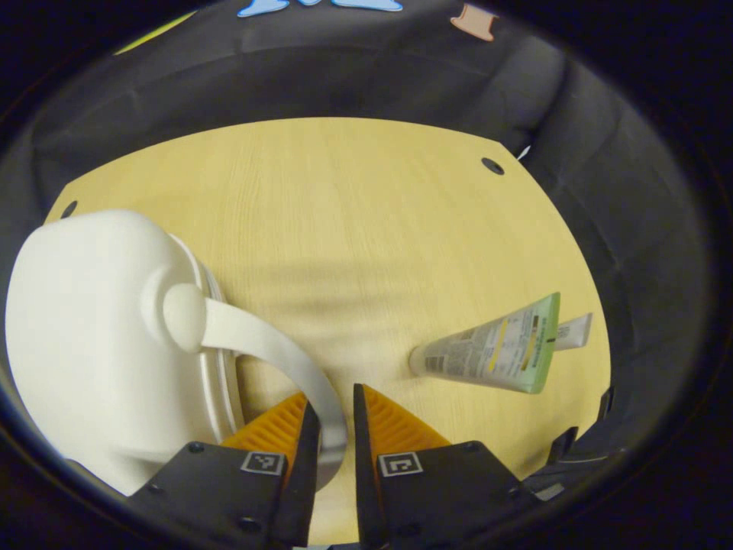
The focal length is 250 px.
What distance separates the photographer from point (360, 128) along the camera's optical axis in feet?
1.407

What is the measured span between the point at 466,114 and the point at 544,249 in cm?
55.5

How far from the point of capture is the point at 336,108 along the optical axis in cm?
53.5

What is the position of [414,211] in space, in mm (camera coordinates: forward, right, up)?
(343, 72, 105)

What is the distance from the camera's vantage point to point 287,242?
0.278 meters

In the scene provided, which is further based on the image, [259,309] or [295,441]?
[259,309]

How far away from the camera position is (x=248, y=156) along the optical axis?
0.333 meters

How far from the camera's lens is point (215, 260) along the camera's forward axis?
24.7 centimetres

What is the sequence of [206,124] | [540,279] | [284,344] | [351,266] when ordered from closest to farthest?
[284,344] < [351,266] < [540,279] < [206,124]

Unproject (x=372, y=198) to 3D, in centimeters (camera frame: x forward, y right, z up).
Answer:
(33.8, 1.0, 12.7)

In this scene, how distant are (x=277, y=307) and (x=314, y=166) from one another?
0.856ft

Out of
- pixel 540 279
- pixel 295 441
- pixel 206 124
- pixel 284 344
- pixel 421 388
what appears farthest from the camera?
pixel 206 124

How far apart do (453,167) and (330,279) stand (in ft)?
1.222

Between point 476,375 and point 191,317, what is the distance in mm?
180

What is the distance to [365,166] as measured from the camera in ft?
1.210

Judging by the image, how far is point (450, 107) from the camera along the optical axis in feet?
1.775

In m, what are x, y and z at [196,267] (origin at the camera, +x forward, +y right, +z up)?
(0.134, -0.114, 0.006)

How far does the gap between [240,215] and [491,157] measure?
2.009ft

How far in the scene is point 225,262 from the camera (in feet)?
0.818

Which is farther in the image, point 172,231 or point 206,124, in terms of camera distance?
point 206,124

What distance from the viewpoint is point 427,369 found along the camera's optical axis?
0.205 metres

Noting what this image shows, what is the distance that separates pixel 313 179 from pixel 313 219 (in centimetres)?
9.0
